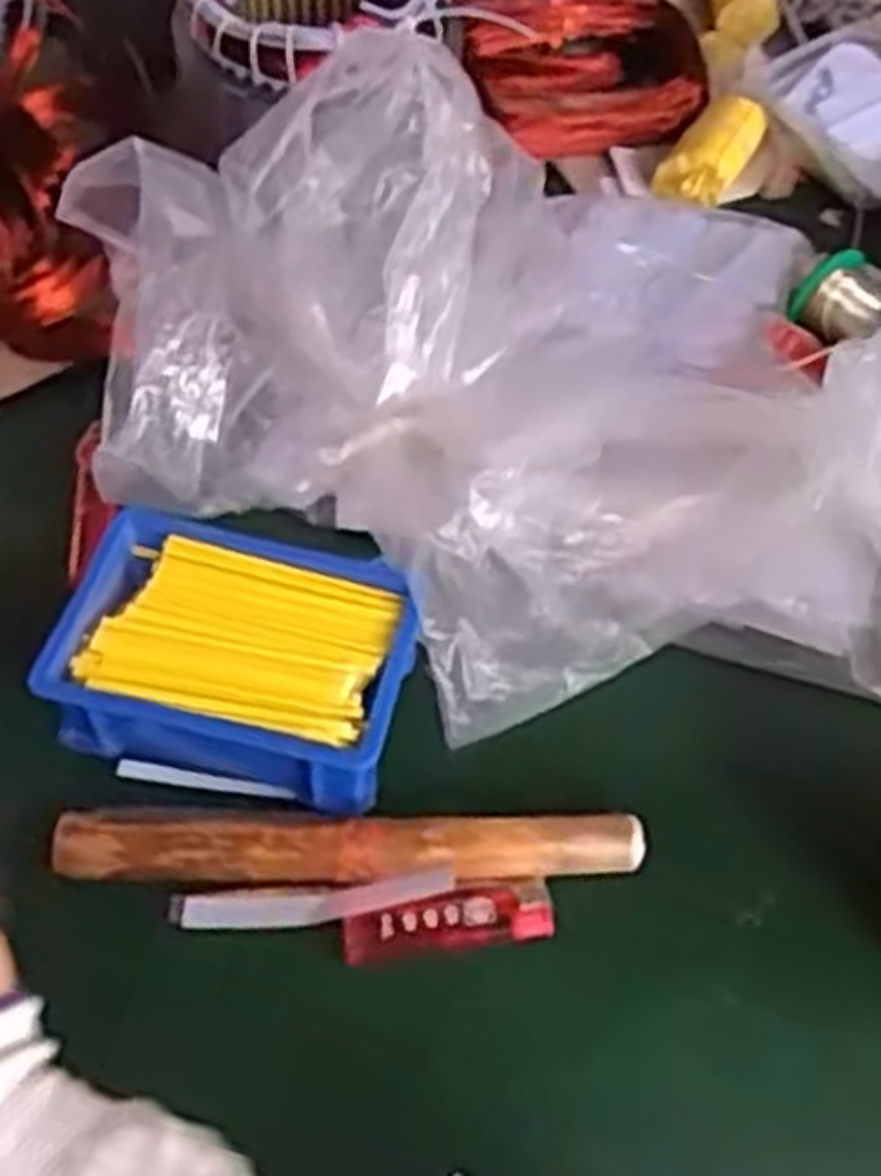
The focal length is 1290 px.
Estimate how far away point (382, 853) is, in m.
0.52
